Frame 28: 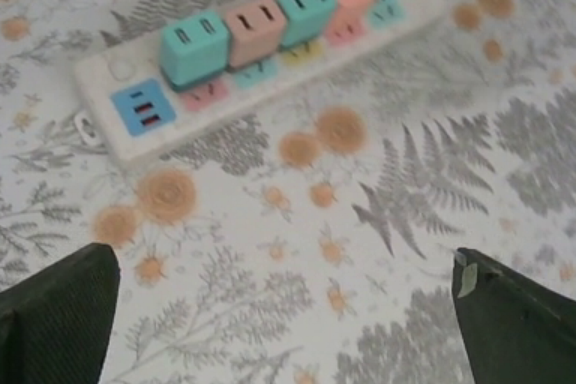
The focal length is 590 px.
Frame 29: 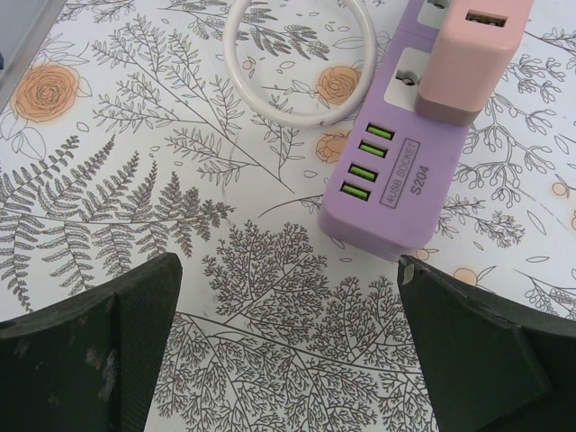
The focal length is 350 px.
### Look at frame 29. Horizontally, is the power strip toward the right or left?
Right.

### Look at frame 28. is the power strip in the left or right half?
Left.

